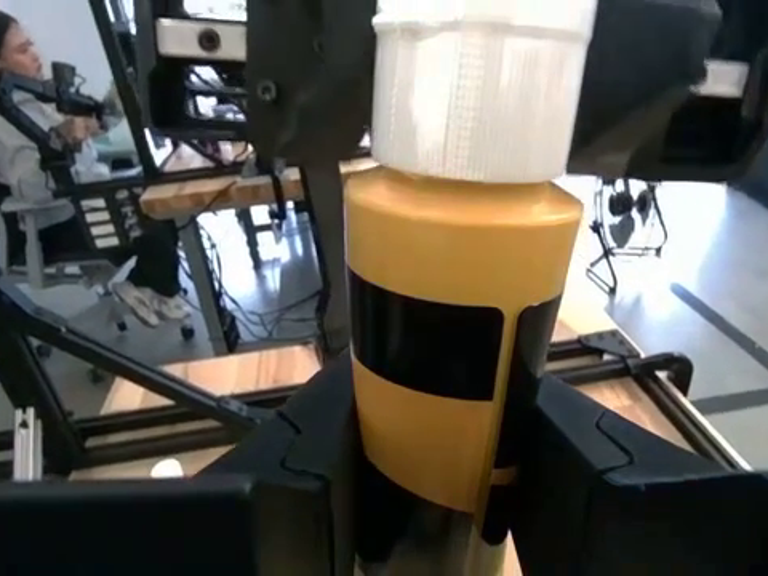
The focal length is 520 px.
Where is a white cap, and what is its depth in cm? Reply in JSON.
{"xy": [479, 61], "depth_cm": 5.8}
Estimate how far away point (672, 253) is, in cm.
260.8
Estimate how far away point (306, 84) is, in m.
0.13
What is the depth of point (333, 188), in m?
0.56
